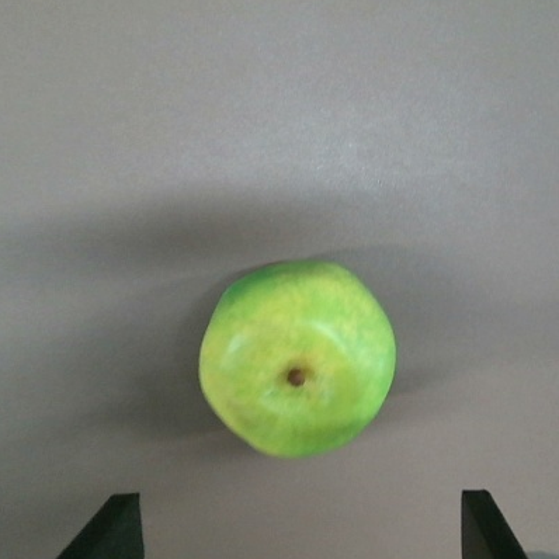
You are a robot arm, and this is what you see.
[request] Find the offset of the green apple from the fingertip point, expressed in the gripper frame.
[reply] Left 0.1in; up 1.4in; forward 1.9in.
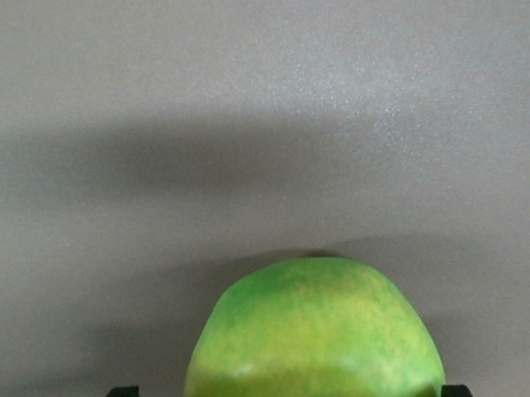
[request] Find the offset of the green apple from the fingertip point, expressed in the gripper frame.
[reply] Right 0.3in; up 0.7in; back 1.0in.
